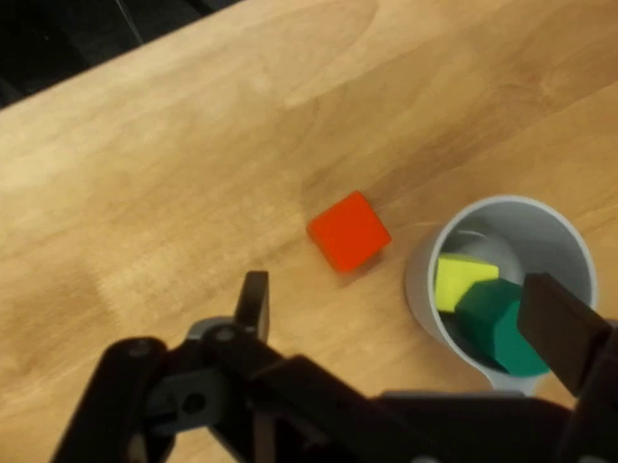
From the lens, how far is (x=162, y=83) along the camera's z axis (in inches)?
10.87

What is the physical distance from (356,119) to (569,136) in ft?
0.45

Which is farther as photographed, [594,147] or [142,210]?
[594,147]

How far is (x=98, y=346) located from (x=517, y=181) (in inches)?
10.50

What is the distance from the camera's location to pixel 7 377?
25.4 centimetres

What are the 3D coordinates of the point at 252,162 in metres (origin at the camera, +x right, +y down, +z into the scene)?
(-0.034, -0.041, 0.278)

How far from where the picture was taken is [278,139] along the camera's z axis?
0.28 meters

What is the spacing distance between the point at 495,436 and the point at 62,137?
0.27 meters

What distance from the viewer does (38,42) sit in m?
0.91

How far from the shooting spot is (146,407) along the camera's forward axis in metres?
0.09

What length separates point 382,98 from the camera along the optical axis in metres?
0.29

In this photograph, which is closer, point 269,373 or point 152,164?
point 269,373

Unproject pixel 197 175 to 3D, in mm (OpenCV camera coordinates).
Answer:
(-65, -33, 274)

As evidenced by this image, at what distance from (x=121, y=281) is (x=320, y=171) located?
0.429 ft

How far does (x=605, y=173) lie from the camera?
0.995 ft

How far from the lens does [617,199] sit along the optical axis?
0.30 meters

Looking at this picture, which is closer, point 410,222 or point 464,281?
point 464,281

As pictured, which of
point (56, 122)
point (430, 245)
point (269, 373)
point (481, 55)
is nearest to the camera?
point (269, 373)

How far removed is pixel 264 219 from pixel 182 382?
17.2cm

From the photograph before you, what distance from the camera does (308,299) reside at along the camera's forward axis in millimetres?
275

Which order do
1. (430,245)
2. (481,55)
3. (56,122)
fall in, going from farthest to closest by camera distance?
(481,55)
(56,122)
(430,245)

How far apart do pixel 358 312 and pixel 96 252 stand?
0.501 ft

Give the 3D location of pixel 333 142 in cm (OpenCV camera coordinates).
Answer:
(1.5, -5.4, 28.5)
